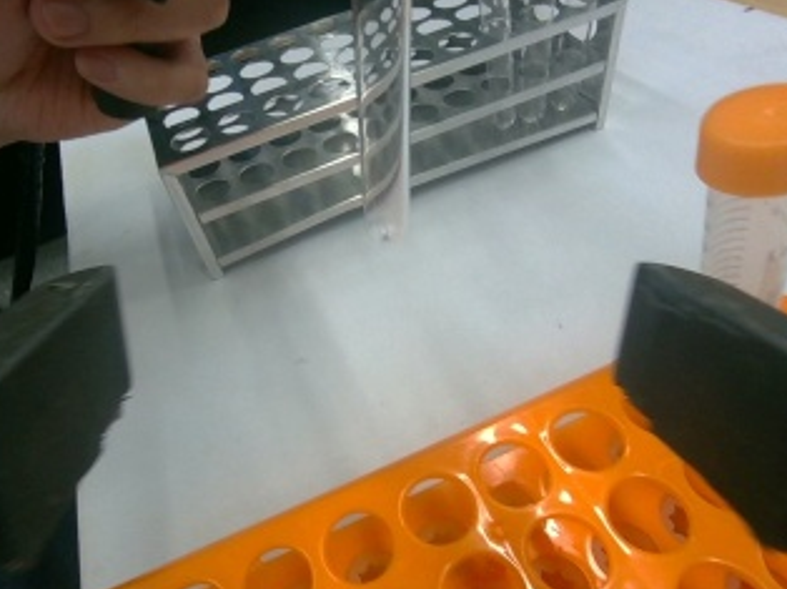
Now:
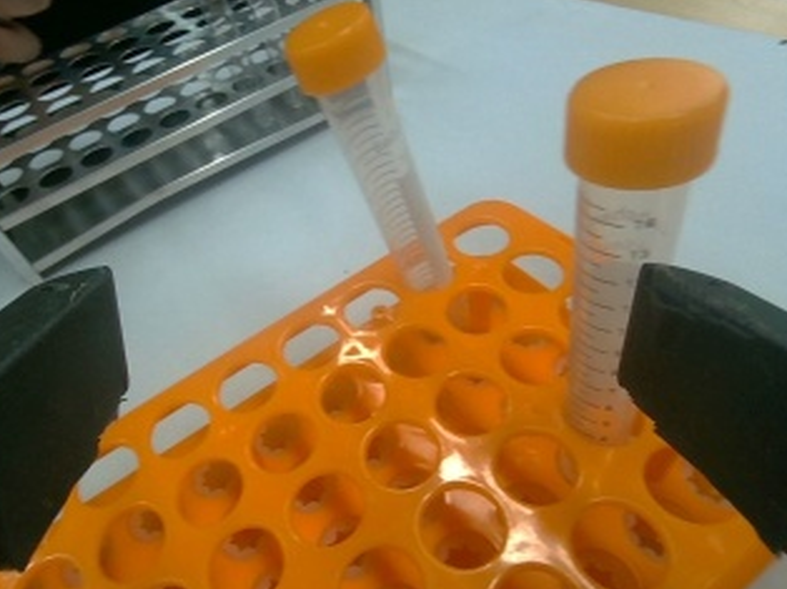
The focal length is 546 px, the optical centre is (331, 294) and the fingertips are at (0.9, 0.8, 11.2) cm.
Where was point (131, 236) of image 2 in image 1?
[316, 243]
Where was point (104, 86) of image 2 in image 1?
[318, 88]
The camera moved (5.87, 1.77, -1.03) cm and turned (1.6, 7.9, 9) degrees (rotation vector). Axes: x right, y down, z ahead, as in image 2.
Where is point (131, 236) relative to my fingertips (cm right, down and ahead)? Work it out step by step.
In image 1: (316, 243)
Lens distortion: small
Corrected for the turn = (316, 243) rotated by (-1.6, -7.9, -9) degrees = (234, 267)
Disparity in x = 234 - 131 = 103 px
Pixels from centre = 234 - 331 = -97 px
Depth = (focal length · move right - pixels from centre · move ahead) / disparity = (546 · 5.87 - (-97) · (-1.03)) / 103 = (3205.02 - 99.91) / 103 = 3105.11 / 103 = 30.1 cm
Right of the camera = (x - centre x) · depth / focal length = (131 - 331) · 30.1 / 546 = -11.0 cm
Down from the camera = (y - centre y) · depth / focal length = (236 - 294) · 30.1 / 546 = -3.2 cm
Offset = (right, down, depth) - fingertips = (-11.0, -3.2, 30.1) - (0.9, 0.8, 11.2) = (-11.9, -4.0, 18.9) cm
Is that point where the fingertips would close? no
